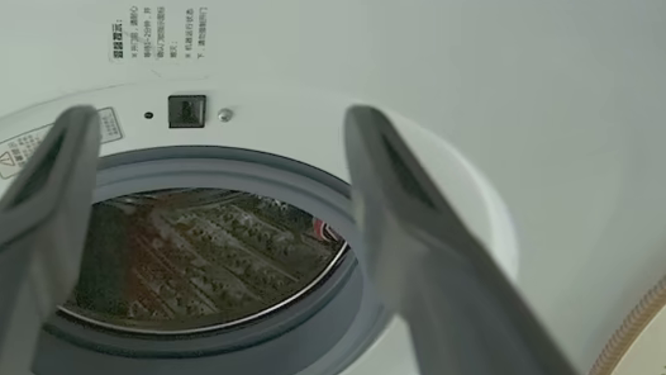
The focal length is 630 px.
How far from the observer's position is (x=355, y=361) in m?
0.60

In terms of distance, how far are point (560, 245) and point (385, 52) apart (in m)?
0.24

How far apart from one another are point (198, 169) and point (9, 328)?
0.32 m

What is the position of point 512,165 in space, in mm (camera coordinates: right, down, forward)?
(111, -16, 423)

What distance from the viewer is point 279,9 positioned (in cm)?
30.3

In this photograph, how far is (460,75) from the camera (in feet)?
1.18

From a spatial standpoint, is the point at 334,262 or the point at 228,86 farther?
the point at 334,262

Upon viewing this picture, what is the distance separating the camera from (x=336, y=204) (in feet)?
1.44

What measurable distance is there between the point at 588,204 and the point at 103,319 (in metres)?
0.46

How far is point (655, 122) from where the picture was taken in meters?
0.43

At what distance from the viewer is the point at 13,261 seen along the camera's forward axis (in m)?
0.08

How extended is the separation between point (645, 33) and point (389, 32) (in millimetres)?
149

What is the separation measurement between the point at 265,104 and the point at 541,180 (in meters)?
0.19

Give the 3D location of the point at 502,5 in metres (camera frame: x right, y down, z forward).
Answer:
(0.087, -0.095, 0.335)

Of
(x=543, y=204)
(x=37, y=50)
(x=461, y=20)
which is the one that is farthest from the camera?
(x=543, y=204)

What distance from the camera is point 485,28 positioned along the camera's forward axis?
1.124 feet

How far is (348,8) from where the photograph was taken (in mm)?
312

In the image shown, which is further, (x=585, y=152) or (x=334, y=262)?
(x=334, y=262)

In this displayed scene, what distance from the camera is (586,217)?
0.48 meters

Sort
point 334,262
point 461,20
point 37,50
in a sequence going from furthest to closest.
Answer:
1. point 334,262
2. point 461,20
3. point 37,50

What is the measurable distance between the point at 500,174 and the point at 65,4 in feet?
0.95

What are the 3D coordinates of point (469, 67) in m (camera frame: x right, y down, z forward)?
(0.074, -0.067, 0.358)
